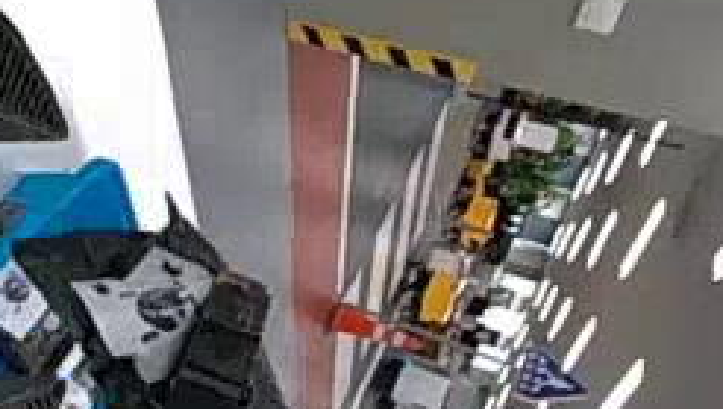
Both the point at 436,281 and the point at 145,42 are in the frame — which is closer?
the point at 145,42

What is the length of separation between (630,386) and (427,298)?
395.2 cm

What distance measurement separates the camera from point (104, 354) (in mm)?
310

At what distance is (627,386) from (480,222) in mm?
5403

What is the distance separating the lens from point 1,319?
1.487 ft

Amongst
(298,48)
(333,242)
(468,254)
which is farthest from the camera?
(468,254)

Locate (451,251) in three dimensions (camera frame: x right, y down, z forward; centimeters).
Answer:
(140.1, 78.1, 1050.8)

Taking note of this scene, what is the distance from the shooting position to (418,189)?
24.997 feet

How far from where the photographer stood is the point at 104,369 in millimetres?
315

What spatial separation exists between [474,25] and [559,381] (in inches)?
140.97

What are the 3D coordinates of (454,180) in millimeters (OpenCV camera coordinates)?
(1445, -353, 10637)

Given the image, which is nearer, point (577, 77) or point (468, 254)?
point (577, 77)

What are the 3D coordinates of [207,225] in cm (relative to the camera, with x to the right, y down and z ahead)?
(-64.8, 8.7, 261.0)

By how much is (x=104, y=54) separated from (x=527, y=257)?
10.85 metres

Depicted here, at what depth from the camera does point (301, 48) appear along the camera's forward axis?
9.935ft

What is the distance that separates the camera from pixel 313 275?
440.7cm

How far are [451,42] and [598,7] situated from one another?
1.691ft

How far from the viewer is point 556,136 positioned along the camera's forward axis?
10.86 m

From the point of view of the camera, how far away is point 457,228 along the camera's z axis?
1094.8 cm

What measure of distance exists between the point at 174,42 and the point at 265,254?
158.2cm

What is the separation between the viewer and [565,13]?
7.676ft

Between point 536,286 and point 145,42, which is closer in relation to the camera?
point 145,42

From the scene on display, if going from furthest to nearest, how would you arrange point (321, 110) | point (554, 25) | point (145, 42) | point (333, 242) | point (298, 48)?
point (333, 242)
point (321, 110)
point (298, 48)
point (554, 25)
point (145, 42)
